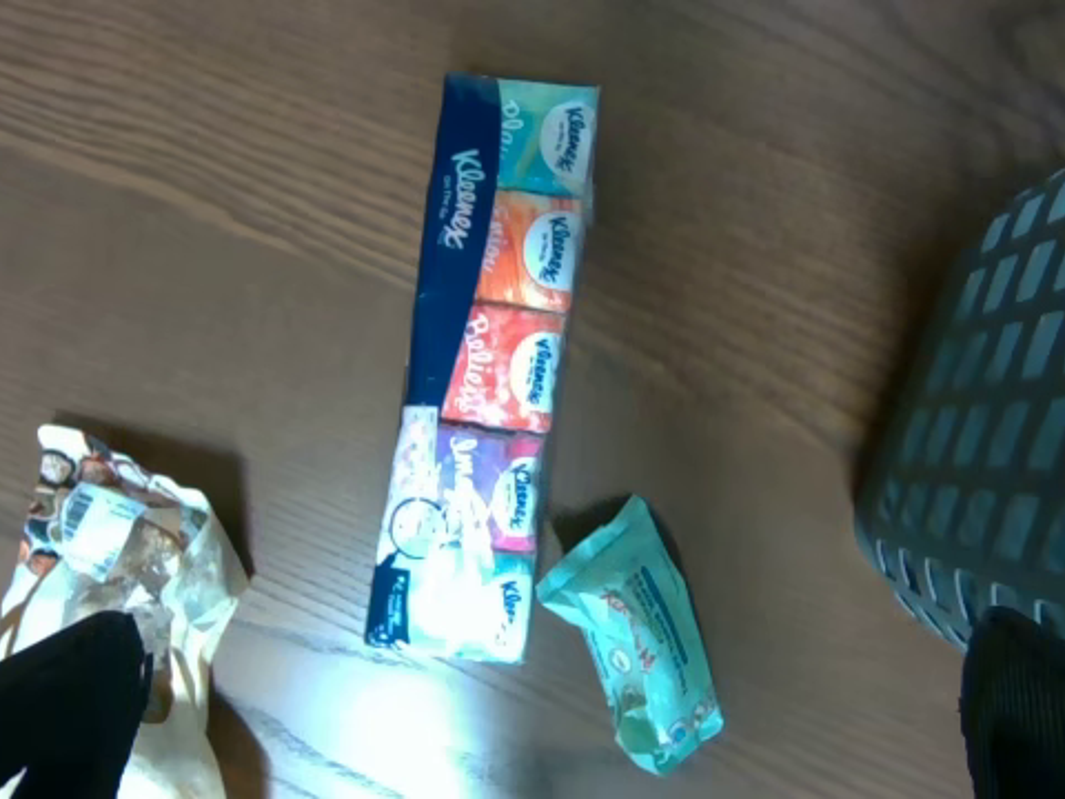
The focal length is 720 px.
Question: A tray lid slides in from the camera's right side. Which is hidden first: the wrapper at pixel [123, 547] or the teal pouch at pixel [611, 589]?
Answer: The teal pouch

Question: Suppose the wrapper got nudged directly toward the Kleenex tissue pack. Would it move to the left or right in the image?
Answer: Right

